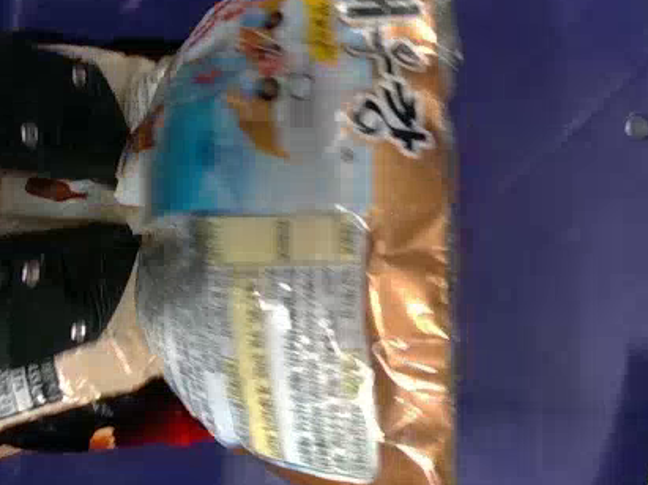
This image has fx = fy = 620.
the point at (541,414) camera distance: 19.1 cm
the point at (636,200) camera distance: 18.6 cm
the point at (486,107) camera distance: 19.8 cm
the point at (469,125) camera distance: 19.9 cm
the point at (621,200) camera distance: 18.7 cm
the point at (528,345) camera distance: 19.3 cm
